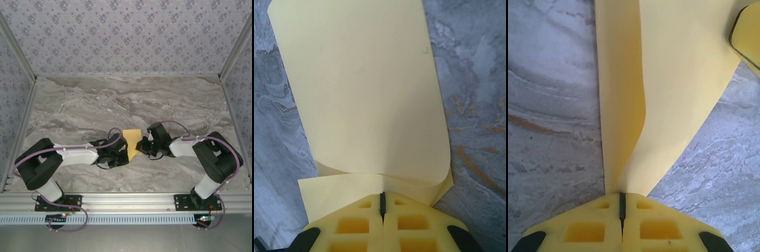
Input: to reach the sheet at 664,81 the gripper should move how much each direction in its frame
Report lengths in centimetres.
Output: right by 1.5, up by 4.7, forward by 1.3
